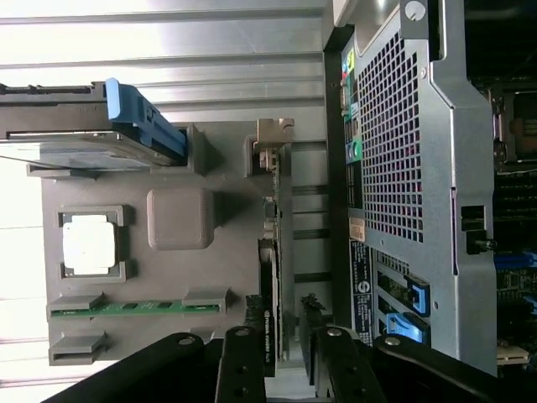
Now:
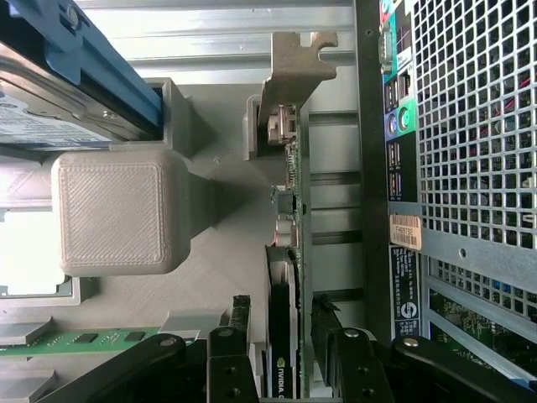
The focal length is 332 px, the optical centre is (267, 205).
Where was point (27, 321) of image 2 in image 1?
[86, 295]
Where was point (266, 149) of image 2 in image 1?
[259, 170]
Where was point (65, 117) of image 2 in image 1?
[132, 157]
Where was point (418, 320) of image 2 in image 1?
[370, 294]
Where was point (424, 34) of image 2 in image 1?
[365, 96]
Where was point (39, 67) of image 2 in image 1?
[135, 142]
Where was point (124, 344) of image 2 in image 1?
[157, 310]
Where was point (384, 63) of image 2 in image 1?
[344, 108]
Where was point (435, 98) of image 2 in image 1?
[371, 140]
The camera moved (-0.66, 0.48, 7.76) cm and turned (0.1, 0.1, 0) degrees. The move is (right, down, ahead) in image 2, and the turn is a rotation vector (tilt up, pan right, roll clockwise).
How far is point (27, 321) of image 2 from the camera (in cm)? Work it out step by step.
Same point in image 1: (86, 295)
Lens distortion: small
With the camera's turn undone = (86, 295) rotated by (-0.1, -0.1, 0) degrees = (85, 296)
Parallax in x = 85 - 27 = 58 px
Pixels from centre = 85 - 267 = -182 px
Depth = (focal length · move right - pixels from centre · move ahead) / parallax = (332 · (-0.66) - (-182) · 7.76) / 58 = (-219.12 - (-1412.32)) / 58 = 1193.2 / 58 = 20.6 cm
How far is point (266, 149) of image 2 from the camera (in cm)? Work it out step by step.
Same point in image 1: (259, 170)
Lens distortion: small
With the camera's turn undone = (259, 170) rotated by (-0.1, -0.1, 0) degrees = (258, 171)
Parallax in y = 171 - 149 = 22 px
Pixels from centre = 171 - 205 = -34 px
Depth = (focal length · move down - pixels from centre · move ahead) / parallax = (332 · 0.48 - (-34) · 7.76) / 22 = (159.36 - (-263.84)) / 22 = 423.2 / 22 = 19.2 cm
